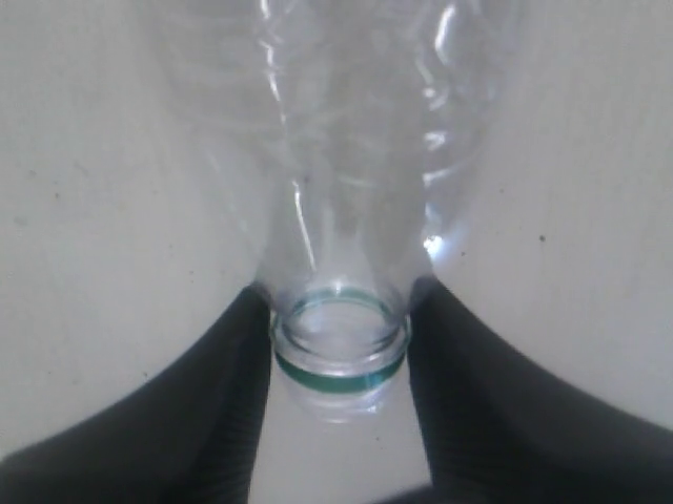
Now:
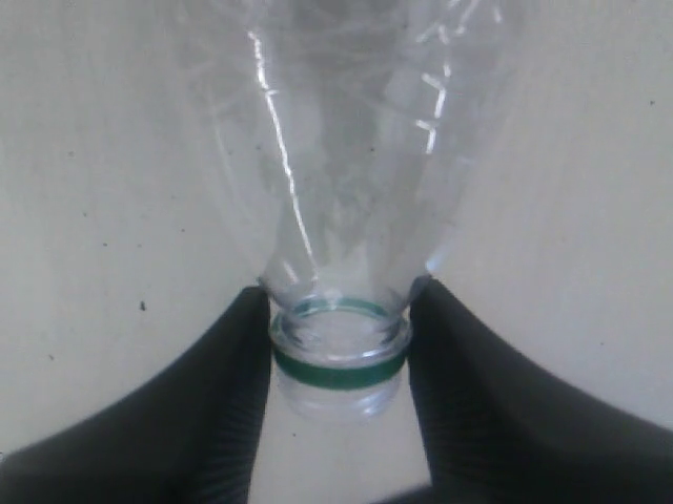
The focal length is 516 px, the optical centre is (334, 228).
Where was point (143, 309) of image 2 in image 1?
hidden
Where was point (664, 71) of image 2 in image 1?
out of view
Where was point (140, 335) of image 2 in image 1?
hidden
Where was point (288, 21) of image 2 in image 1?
[363, 44]
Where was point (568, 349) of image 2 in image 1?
[670, 354]
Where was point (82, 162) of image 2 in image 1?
[165, 198]
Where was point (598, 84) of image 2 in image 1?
out of view
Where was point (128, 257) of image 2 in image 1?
[213, 284]
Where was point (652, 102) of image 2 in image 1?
out of view
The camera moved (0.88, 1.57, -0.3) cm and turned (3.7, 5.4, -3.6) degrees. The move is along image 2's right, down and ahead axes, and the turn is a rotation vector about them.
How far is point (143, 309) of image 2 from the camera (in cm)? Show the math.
In image 1: hidden, so can't triangulate
Depth ≈ 16.3 cm
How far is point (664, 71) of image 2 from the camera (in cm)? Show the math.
In image 1: out of view, so can't triangulate
Depth ≈ 13.0 cm
